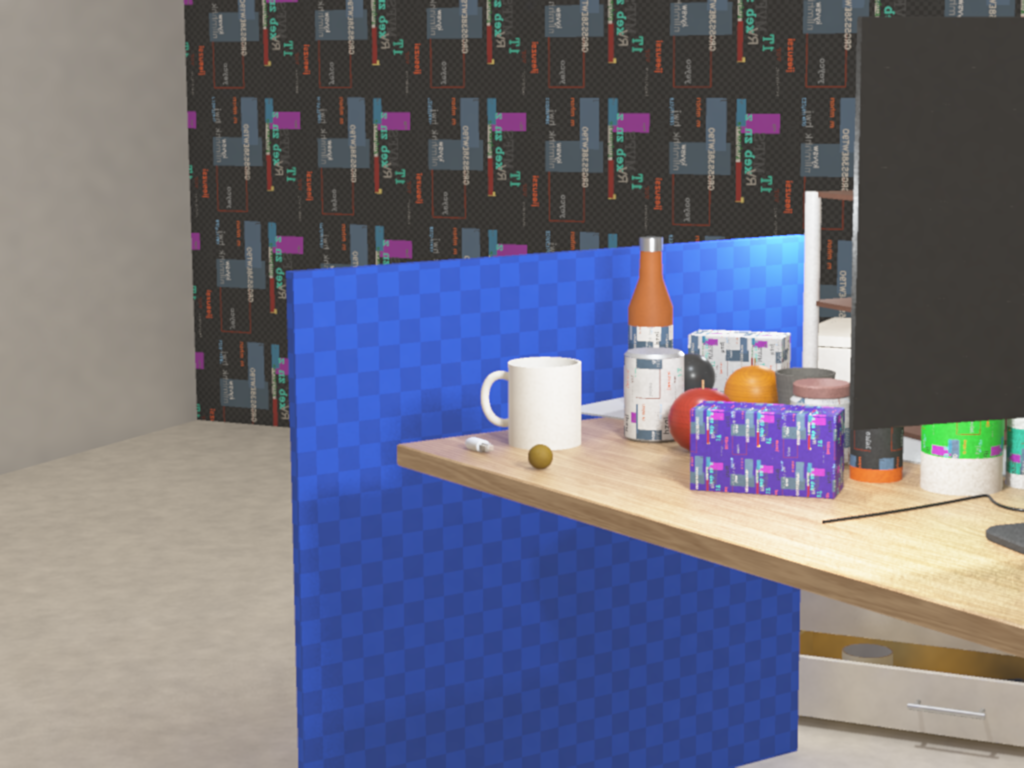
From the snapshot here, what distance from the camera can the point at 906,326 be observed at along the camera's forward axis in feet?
5.865

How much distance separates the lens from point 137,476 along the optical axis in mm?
5469

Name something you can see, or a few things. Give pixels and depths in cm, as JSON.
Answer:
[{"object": "can", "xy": [651, 392], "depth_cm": 242.5}, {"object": "ball", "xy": [540, 456], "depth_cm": 227.0}]

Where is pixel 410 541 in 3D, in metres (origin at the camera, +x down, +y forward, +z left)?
(0.219, 2.763, 0.141)

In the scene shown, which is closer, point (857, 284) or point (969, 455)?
point (857, 284)

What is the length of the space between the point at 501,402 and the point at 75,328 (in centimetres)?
319.9

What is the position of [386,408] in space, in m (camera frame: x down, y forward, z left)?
(0.034, 2.713, 0.172)

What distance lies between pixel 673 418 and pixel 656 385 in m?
0.077

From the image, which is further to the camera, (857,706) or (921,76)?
(857,706)

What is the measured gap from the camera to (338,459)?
2680mm

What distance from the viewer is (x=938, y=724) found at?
3.261 m

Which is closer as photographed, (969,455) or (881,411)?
(881,411)

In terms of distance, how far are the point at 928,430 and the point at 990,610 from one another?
0.488 m

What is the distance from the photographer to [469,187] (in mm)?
5800

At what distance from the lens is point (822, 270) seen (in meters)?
5.372

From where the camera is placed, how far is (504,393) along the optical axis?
2822 millimetres

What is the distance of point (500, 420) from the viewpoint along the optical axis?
2.451 meters

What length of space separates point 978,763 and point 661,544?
1375mm
